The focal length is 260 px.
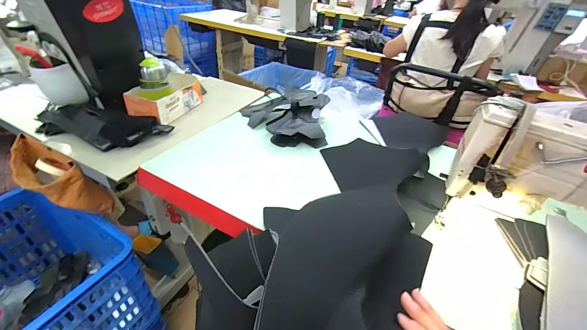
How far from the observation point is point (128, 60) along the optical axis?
0.647 m

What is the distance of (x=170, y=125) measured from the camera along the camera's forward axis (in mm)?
672

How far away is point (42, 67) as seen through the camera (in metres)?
0.596

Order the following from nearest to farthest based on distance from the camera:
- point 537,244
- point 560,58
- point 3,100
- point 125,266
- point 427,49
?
point 537,244 → point 125,266 → point 3,100 → point 427,49 → point 560,58

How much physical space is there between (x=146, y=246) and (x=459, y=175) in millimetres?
893

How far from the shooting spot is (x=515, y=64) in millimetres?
1262

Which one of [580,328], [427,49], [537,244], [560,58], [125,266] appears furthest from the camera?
[560,58]

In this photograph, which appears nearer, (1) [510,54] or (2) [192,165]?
(2) [192,165]

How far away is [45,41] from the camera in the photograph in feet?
1.952

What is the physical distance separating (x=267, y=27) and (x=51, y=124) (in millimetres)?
1568

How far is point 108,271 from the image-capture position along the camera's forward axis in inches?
21.65

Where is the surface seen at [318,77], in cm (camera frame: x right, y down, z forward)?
(14.3, -49.2, 148.9)

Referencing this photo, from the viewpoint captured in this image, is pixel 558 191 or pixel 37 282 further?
pixel 37 282

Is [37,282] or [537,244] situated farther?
[37,282]

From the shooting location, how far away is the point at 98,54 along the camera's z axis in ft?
1.869

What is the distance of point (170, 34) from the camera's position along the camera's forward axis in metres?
0.842

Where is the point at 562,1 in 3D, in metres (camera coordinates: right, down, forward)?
(1.086, -0.659, 1.064)

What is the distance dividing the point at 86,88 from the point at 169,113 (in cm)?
20.2

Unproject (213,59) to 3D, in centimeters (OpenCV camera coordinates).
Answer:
(-67.4, -88.9, 221.9)

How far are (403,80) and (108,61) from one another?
96.6 centimetres

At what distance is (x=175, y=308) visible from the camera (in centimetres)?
101.3

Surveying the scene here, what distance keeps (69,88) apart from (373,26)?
258.7 cm

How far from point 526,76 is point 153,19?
93.10 inches
